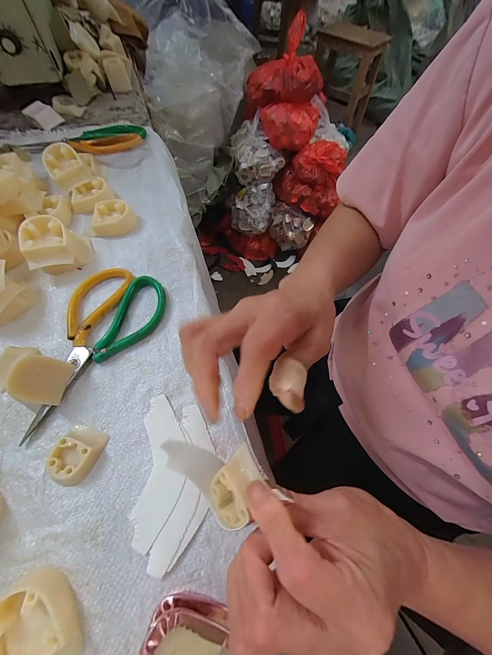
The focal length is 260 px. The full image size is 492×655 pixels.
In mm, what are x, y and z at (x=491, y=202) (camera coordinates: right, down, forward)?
(153, -78, 161)

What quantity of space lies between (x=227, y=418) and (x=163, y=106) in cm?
98.9

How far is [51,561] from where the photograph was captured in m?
0.197

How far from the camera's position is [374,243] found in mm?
274

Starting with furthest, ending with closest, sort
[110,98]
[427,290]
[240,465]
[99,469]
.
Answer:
[110,98] > [99,469] > [427,290] > [240,465]

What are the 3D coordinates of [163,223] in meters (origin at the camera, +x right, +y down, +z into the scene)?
(-0.112, -0.142, 0.354)

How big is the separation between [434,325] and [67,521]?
32.4 cm

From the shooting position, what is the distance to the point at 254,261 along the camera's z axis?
4.108 feet

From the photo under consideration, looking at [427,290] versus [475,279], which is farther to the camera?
[427,290]

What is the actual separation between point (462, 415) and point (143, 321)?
29.4 centimetres

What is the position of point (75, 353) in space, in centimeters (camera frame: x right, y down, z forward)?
(-17.4, 2.7, 26.3)

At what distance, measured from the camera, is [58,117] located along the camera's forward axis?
0.443m

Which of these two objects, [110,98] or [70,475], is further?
[110,98]

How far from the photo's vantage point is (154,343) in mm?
280

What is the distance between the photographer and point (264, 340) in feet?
0.456

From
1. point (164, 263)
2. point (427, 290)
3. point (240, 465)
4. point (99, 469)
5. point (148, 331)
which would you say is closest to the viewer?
point (240, 465)

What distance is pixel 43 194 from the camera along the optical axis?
0.352 meters

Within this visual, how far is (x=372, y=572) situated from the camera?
124 millimetres

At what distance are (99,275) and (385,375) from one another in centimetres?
32.6

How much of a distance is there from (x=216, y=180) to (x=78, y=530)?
3.739 ft

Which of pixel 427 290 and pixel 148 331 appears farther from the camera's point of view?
pixel 148 331

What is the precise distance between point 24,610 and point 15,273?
315 mm

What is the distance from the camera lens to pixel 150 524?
8.20 inches
